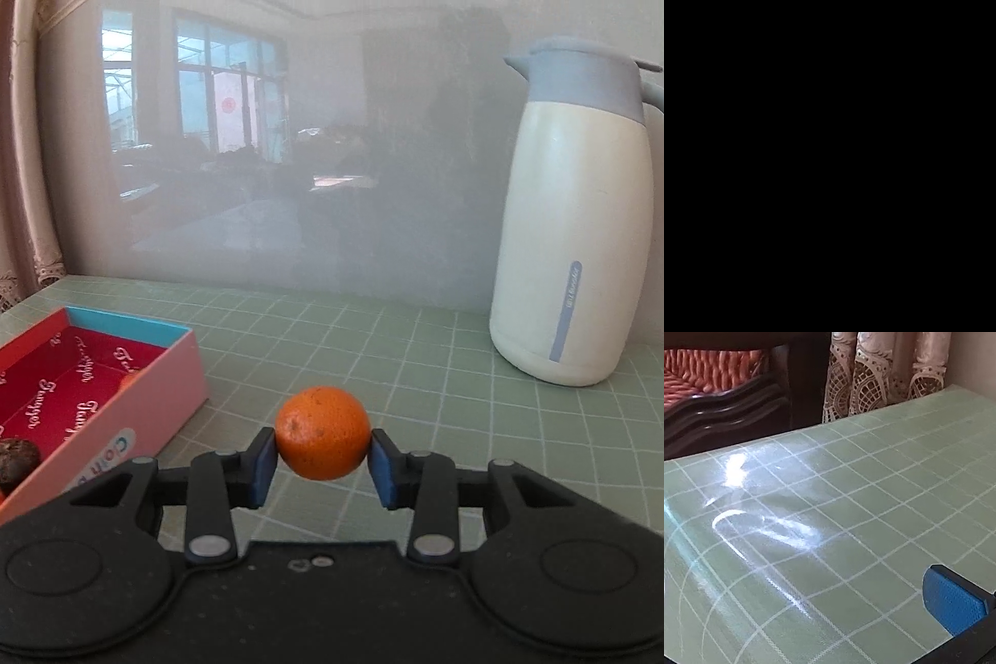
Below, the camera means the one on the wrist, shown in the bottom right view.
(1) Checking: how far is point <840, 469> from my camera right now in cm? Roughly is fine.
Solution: 37 cm
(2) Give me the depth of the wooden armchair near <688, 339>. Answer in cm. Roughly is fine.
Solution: 56 cm
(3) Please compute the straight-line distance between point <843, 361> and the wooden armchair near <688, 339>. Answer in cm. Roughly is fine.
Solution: 27 cm
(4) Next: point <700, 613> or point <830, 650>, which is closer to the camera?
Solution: point <830, 650>
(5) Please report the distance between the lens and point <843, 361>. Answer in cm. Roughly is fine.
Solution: 67 cm
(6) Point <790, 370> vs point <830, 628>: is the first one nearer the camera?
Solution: no
